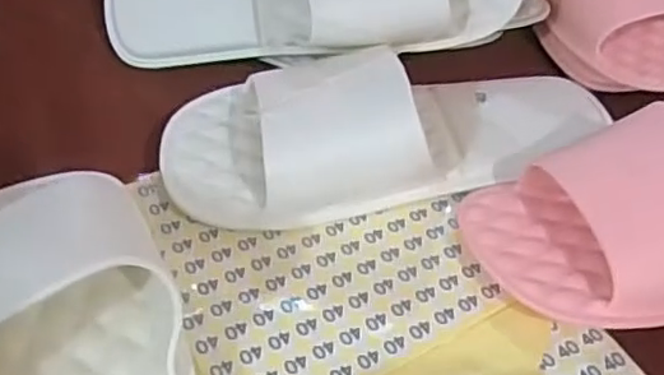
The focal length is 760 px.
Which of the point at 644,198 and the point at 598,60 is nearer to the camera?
the point at 644,198

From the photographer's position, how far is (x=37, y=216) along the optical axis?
1.073 feet

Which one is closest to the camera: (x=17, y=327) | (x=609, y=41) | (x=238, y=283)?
(x=17, y=327)

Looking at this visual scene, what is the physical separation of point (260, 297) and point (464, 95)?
0.582 feet

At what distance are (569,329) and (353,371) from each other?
3.93 inches

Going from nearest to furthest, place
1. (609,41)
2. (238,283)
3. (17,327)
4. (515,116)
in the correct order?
(17,327) → (238,283) → (515,116) → (609,41)

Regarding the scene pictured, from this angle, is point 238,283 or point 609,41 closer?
point 238,283

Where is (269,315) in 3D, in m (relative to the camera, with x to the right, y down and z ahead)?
(-0.028, 0.057, 0.341)

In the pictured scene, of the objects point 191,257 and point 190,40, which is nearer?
point 191,257

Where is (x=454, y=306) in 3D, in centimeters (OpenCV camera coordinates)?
(5.6, 5.4, 34.7)

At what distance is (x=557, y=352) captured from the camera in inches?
13.08

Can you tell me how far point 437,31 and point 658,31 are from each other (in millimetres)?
169

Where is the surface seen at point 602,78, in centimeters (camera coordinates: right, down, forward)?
(16.2, -6.6, 45.0)

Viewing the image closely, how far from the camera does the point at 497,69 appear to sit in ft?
1.596

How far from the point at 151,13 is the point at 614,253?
11.84 inches

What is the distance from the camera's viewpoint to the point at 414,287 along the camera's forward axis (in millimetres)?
354

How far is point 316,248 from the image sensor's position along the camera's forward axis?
370 millimetres

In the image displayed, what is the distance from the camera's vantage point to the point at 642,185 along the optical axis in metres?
0.345

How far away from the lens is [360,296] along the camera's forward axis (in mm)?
351

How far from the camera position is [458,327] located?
34.0 cm

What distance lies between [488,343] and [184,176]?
167mm

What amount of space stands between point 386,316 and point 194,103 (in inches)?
6.44

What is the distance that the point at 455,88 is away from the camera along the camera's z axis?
1.458 feet
